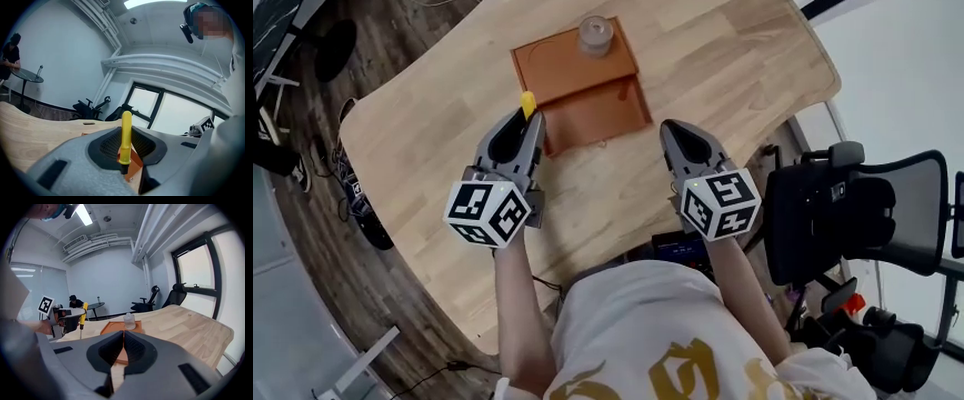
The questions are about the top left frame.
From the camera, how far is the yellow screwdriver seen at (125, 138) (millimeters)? The yellow screwdriver seen at (125, 138) sits about 92 millimeters away.
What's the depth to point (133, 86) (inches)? Estimated at 70.8 inches.
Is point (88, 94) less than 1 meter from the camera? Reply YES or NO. NO.
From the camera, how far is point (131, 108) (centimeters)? Looks like 126.2 centimeters.
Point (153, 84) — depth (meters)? Roughly 1.468 meters from the viewpoint.
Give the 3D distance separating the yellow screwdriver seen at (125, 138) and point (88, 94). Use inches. roughly 83.8 inches
